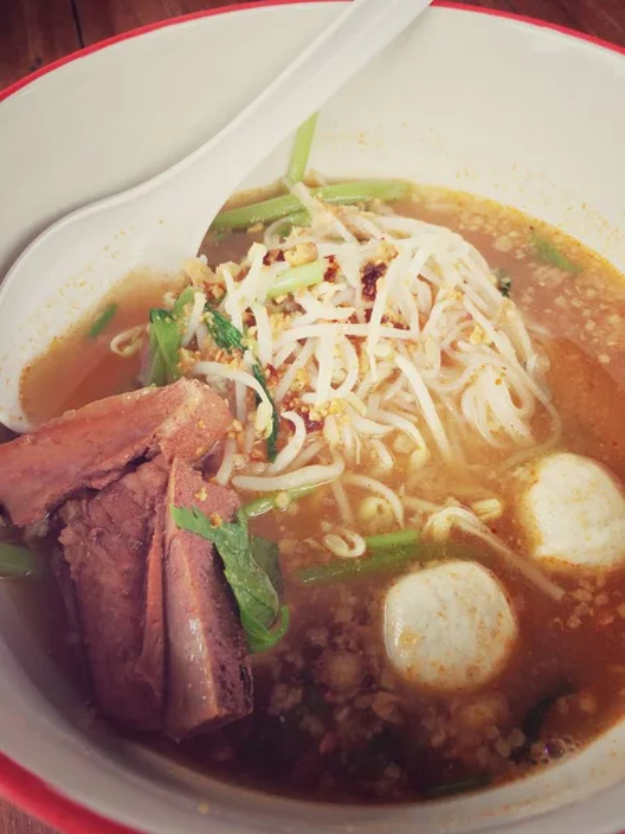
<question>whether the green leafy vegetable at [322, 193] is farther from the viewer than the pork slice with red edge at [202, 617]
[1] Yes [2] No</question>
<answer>[1]</answer>
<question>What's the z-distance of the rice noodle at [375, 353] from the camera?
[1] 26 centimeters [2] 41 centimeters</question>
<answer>[1]</answer>
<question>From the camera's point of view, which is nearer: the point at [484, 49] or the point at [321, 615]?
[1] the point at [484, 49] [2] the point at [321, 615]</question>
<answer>[2]</answer>
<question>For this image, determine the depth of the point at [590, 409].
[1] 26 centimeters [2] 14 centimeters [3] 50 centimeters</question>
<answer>[1]</answer>
